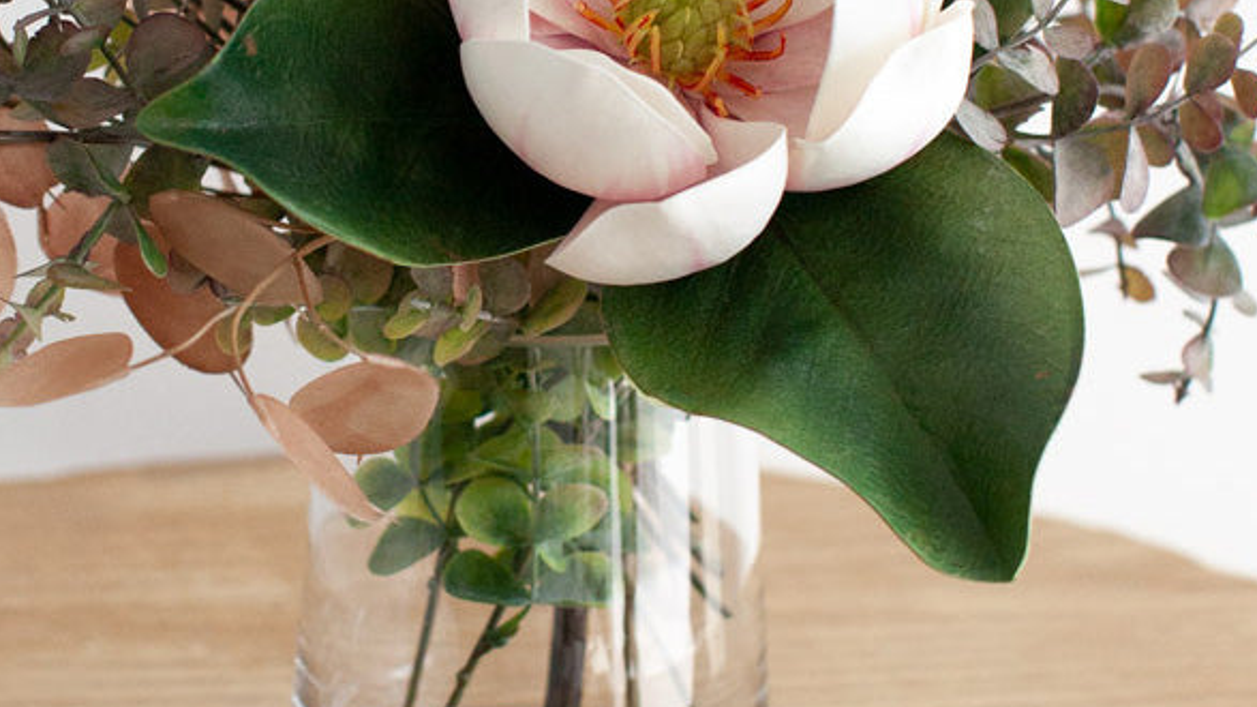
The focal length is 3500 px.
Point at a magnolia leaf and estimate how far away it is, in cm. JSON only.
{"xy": [885, 346], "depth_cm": 77.9}
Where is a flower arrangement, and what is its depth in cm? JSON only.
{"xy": [416, 33], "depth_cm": 79.8}
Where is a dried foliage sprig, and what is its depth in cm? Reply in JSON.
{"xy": [1153, 95], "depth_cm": 81.8}
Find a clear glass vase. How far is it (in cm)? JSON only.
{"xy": [538, 667], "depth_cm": 91.9}
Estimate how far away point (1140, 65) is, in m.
0.818
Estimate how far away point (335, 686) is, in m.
0.932
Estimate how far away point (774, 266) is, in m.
0.796
